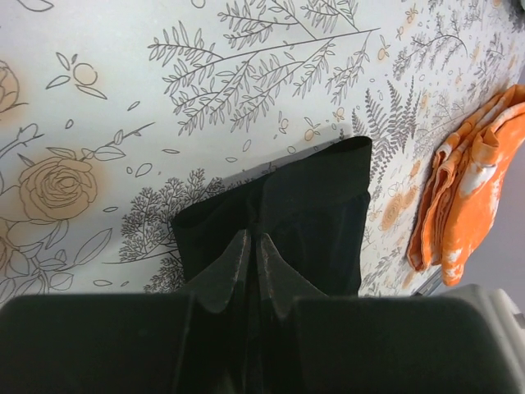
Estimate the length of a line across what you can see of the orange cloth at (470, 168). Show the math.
Real size ≈ 26.6 cm
Opposite edges: (435, 264), (499, 94)
Apparent size = √((499 - 435)² + (264 - 94)²) = 182 px
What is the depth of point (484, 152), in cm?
35.3
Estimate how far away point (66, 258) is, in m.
0.13
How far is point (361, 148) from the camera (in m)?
0.25
